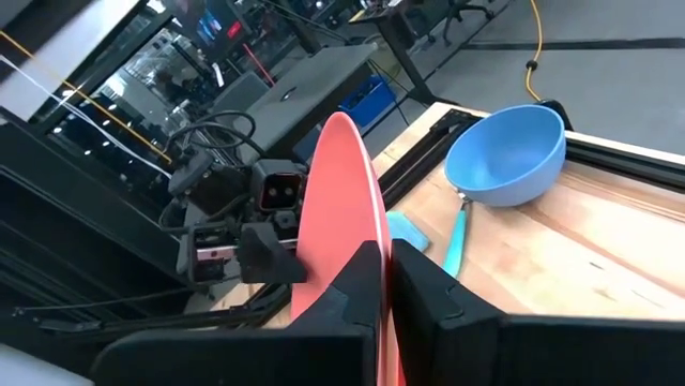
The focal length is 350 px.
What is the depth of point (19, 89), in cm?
254.5
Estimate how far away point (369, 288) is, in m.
0.07
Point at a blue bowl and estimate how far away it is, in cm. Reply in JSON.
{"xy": [507, 154], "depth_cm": 49.8}
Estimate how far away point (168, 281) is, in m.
2.65
